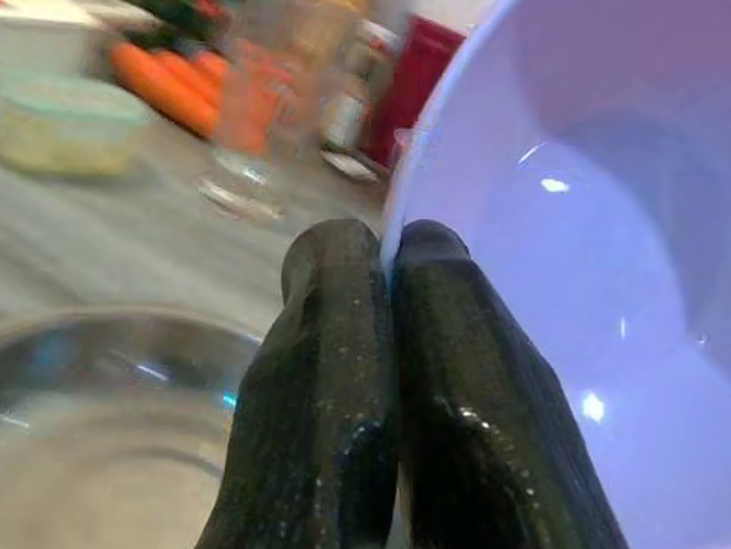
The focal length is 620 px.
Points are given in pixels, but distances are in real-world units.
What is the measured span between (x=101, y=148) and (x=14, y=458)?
23.3cm

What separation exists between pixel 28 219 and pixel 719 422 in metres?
0.309

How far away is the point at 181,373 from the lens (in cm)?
21.9

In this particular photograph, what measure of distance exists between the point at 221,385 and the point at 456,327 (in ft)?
0.553

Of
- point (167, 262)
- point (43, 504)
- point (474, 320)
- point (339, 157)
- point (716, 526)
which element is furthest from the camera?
point (339, 157)

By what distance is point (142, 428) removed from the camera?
7.98 inches

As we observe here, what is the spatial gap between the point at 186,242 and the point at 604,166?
26.8 centimetres

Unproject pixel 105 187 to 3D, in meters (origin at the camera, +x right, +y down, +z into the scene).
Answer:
(-0.160, -0.053, 0.373)

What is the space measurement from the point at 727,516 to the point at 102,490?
0.533ft

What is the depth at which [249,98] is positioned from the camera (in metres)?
0.387

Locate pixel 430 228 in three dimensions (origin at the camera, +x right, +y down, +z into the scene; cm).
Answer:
(0.9, -0.7, 8.9)

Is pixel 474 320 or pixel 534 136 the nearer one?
pixel 474 320

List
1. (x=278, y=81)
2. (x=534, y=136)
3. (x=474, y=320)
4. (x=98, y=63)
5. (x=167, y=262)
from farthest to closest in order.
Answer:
(x=98, y=63)
(x=278, y=81)
(x=167, y=262)
(x=534, y=136)
(x=474, y=320)

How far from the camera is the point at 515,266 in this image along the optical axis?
0.126 meters

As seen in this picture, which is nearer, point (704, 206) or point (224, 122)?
point (704, 206)

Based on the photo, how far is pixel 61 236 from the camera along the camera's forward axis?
307 mm

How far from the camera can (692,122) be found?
0.419 feet

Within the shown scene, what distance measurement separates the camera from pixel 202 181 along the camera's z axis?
1.408 feet

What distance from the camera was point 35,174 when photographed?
357mm

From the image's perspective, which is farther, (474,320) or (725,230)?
(725,230)

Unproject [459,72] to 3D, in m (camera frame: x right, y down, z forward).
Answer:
(0.013, -0.028, 0.083)

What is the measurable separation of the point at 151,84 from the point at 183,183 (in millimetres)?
172

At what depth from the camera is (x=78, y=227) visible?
0.321 metres
